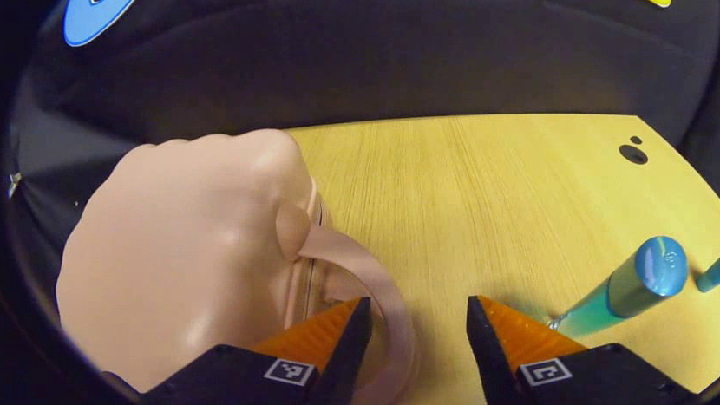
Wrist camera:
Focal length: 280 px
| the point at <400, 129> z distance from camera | 411 mm |
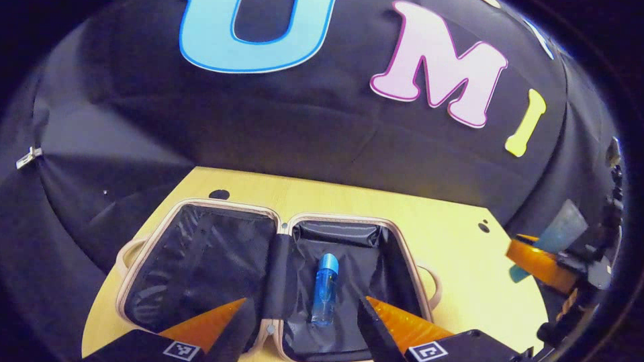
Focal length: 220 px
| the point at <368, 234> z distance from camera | 418 mm |
